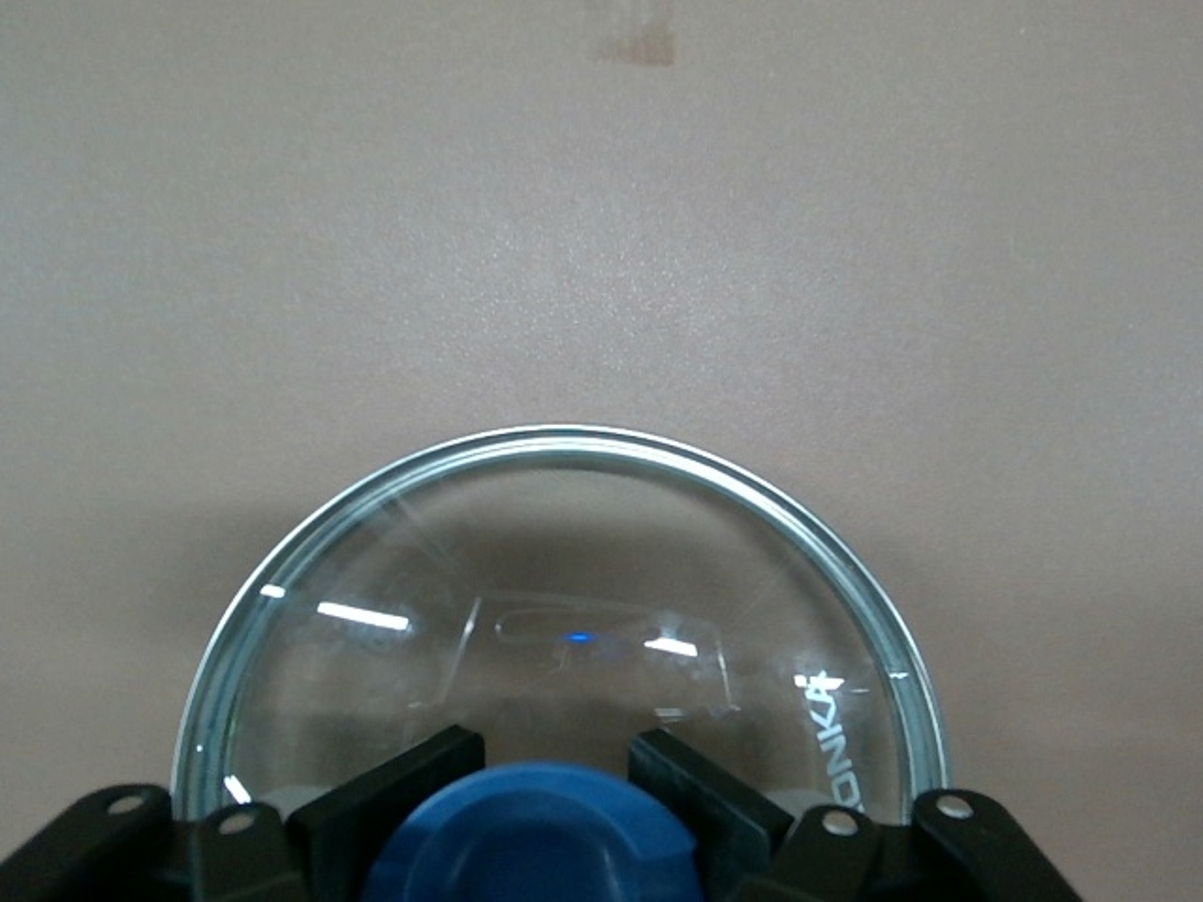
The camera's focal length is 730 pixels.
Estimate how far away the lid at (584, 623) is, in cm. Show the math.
Actual size ≈ 16.4 cm
Edges: (223, 622), (903, 624)
Size in the image = √((903 - 223)² + (624 - 622)²) = 680 px
Distance from the camera = focal length × actual size / size in the image = 730 × 16.4 / 680 = 17.6 cm
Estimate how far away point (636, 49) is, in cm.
18.0
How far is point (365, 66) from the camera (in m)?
0.18
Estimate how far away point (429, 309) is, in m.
0.18
